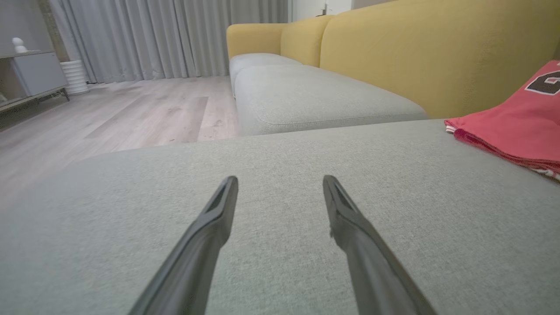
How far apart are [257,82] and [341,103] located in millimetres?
455

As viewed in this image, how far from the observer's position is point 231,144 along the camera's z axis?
34.8 centimetres

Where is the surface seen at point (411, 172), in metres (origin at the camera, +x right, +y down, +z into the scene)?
(0.158, 0.006, 0.254)

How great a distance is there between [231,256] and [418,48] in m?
0.910

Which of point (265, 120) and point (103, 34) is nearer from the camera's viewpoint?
point (265, 120)

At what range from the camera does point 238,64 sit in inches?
68.17

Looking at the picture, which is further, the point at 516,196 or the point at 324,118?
the point at 324,118

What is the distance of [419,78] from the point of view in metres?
0.731

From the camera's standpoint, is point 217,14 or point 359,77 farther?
point 217,14

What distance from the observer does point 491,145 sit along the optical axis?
29.2cm

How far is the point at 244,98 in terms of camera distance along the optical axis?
871 millimetres

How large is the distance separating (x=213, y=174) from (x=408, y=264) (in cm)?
21.9

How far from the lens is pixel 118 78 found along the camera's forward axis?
313.6cm

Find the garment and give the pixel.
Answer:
[516, 127]

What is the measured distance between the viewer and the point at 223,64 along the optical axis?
334.9 centimetres

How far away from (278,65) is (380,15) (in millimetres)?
616

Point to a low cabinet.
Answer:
(30, 75)

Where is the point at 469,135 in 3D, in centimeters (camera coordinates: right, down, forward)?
(29.9, -5.0, 32.5)

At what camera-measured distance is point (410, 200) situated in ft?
0.696
